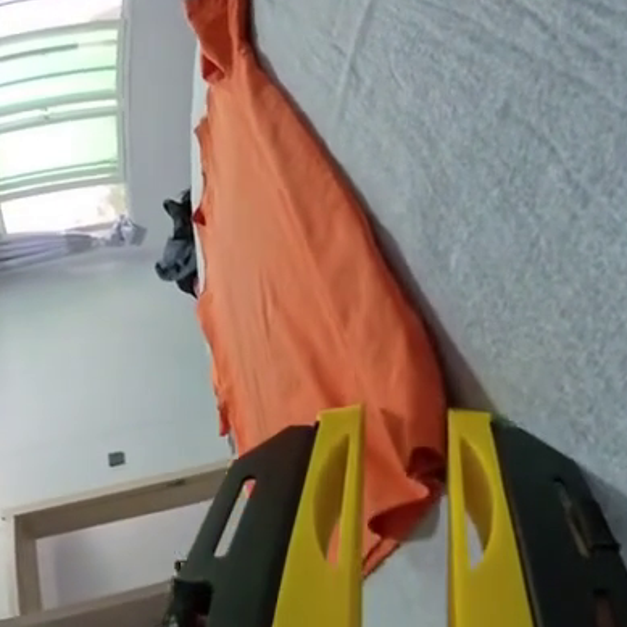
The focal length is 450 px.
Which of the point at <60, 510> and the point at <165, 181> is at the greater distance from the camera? The point at <165, 181>
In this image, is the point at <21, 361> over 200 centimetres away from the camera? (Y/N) Y
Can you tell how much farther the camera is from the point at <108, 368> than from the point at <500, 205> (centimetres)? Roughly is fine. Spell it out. Three hundred eighty-three centimetres
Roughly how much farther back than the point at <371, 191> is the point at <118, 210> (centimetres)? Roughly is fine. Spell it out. Four hundred sixty-seven centimetres
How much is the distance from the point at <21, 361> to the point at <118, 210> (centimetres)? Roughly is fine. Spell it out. One hundred ninety-one centimetres
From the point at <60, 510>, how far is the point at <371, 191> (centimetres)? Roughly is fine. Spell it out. Three hundred seventy-two centimetres
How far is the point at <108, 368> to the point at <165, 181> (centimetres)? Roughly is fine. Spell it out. Two hundred five centimetres
